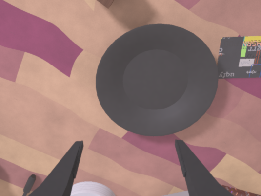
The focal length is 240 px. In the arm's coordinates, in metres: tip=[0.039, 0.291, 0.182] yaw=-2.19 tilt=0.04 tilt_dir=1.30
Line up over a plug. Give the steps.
Plug: at (28, 185)
Going straight down, the gripper lands at: (133, 61)
Gap right in the picture: about -0.182 m
Gap up in the picture: about -0.220 m
Picture right, in the arm's axes = (cos(yaw), sin(yaw)) = (cos(-2.19), sin(-2.19)) = (-0.580, -0.814)
Picture up, in the arm's axes = (-sin(yaw), cos(yaw)) = (0.814, -0.580)
Move = gap right * picture right + gap up * picture up = -0.182 * (-0.580, -0.814) + (-0.220) * (0.814, -0.580) = (-0.074, 0.276) m
Target = tip + move = (0.039, 0.291) + (-0.074, 0.276) = (-0.035, 0.567) m
Length of the move = sqrt((-0.074)^2 + 0.276^2) = 0.286 m
Lined up before moving (within 0.02 m)? 0.286 >= 0.02, so no
